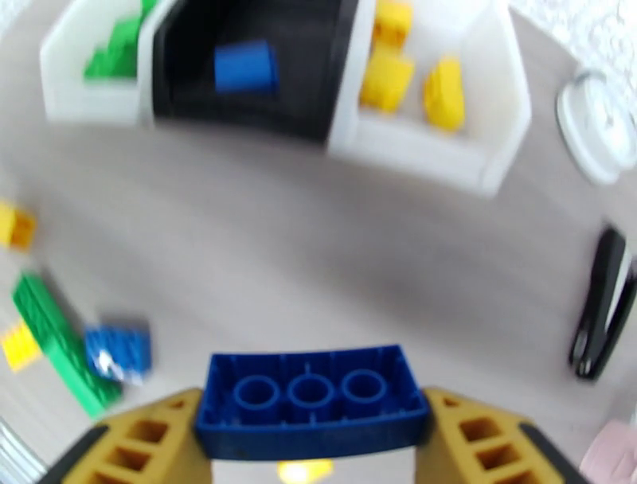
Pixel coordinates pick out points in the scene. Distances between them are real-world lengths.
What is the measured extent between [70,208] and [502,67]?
35.2 cm

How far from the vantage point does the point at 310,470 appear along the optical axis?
171 mm

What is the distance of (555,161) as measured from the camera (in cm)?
24.6

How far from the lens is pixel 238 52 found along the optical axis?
200 mm

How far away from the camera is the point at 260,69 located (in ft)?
0.655

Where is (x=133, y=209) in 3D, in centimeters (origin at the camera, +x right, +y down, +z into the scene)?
(-13.4, -2.6, 21.7)

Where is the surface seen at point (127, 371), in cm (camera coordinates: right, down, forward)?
(-12.7, 8.4, 18.4)

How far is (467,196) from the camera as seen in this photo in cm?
23.3

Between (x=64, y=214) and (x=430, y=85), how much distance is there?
31.3 cm

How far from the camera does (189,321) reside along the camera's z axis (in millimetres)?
210

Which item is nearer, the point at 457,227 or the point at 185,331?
the point at 185,331

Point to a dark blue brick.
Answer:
(311, 402)

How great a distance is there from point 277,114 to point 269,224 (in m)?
0.073

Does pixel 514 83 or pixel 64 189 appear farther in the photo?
pixel 64 189

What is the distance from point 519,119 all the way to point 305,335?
19.8 cm

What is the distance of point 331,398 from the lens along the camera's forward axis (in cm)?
8.5

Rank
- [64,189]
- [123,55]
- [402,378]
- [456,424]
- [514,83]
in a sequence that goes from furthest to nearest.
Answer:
1. [64,189]
2. [123,55]
3. [514,83]
4. [402,378]
5. [456,424]

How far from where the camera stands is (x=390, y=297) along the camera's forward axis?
0.220 meters
